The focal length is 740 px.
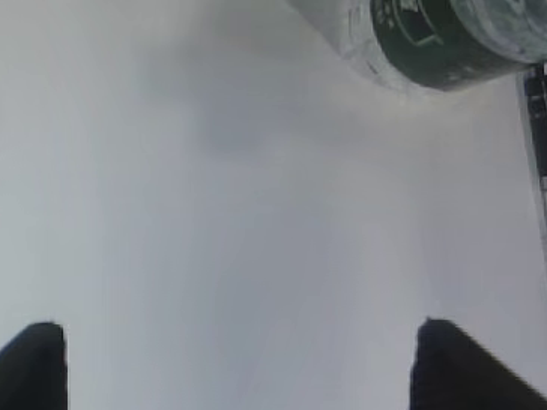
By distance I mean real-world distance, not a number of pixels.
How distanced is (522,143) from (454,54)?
0.11 metres

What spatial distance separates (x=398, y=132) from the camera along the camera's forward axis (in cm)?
30.8

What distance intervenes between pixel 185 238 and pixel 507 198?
0.454 ft

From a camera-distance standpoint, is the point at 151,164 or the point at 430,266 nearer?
the point at 151,164

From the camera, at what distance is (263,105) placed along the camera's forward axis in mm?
292

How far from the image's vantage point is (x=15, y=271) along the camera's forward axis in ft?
0.87

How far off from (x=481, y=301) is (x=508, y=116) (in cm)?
7.9

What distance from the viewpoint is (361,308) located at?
30.2cm

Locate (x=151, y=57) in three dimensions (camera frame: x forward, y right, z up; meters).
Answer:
(0.281, -0.047, 0.057)

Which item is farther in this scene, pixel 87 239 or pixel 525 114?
pixel 525 114

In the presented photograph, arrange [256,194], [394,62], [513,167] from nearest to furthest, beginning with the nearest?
1. [394,62]
2. [256,194]
3. [513,167]

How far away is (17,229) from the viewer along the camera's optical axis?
0.27 metres

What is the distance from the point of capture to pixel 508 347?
0.32 meters

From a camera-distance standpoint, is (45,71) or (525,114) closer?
(45,71)

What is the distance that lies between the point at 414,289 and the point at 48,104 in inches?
6.41

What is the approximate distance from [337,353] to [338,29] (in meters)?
0.13

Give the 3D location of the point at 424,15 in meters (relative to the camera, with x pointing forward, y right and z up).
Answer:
(0.229, 0.046, 0.058)

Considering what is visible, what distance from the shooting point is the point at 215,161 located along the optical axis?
287 millimetres

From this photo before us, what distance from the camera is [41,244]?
0.881 ft

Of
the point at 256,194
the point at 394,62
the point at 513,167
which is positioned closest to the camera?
the point at 394,62

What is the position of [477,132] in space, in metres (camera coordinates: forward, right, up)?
(0.318, 0.085, 0.031)

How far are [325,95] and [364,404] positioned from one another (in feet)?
0.41

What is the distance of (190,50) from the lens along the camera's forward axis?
11.21 inches
